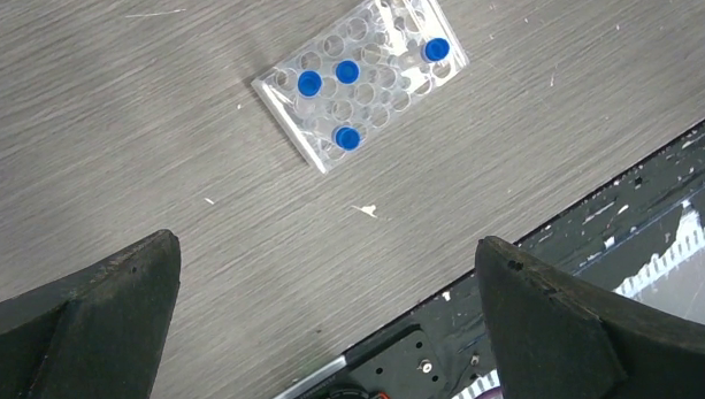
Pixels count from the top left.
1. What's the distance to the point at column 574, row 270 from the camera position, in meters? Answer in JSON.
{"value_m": 0.480}
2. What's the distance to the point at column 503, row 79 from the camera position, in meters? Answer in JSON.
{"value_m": 0.405}
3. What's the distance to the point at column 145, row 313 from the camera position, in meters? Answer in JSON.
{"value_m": 0.120}
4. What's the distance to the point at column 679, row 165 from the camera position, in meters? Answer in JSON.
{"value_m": 0.493}
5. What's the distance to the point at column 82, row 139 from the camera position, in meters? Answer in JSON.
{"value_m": 0.311}
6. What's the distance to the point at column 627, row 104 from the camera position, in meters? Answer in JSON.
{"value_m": 0.454}
